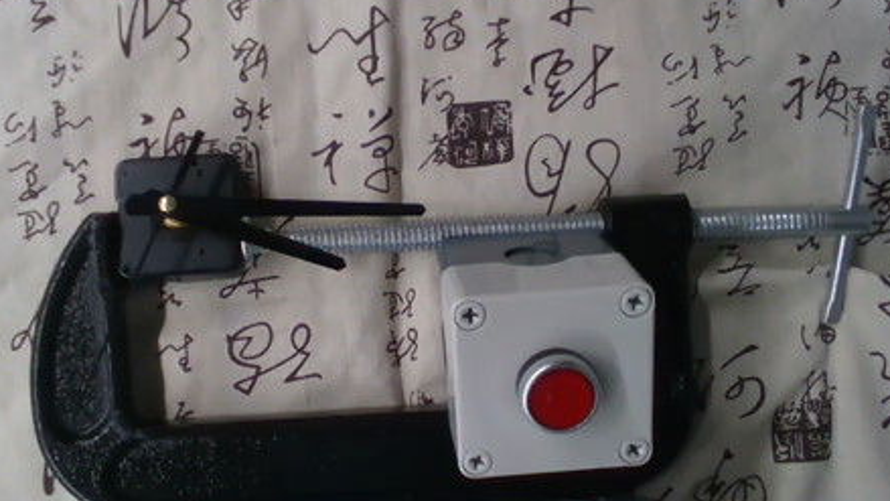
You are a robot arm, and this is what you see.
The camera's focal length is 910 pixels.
the red button - width	0.023 m
estimated depth of the red button	0.324 m
